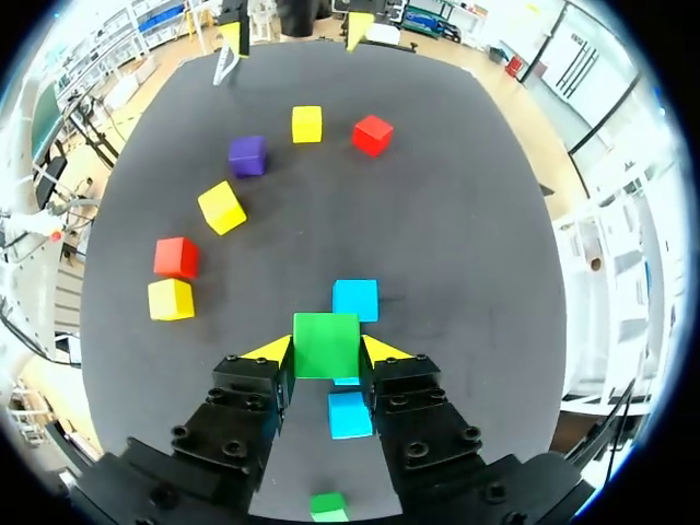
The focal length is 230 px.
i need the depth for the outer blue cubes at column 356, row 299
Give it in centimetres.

16.0 centimetres

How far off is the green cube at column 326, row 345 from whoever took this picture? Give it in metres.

0.112 metres

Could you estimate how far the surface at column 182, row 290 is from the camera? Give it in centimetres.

16.2 centimetres

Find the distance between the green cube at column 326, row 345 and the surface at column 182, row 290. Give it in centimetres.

13.4 centimetres

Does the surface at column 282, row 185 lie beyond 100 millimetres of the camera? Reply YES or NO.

YES

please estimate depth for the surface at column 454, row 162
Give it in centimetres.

24.4 centimetres

